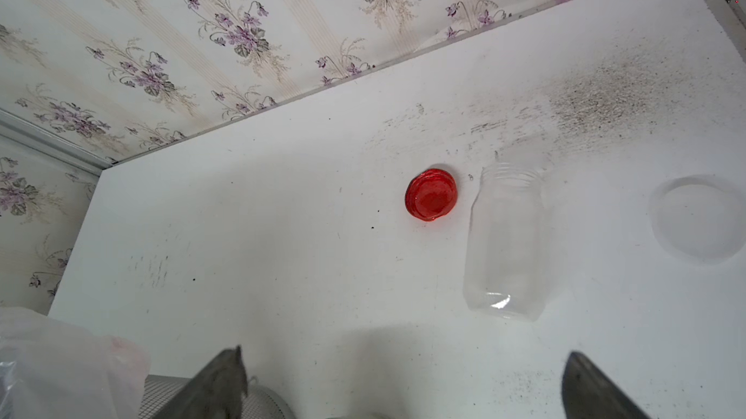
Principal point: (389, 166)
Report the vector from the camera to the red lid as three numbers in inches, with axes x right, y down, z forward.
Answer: (1.7, 1.1, 17.6)
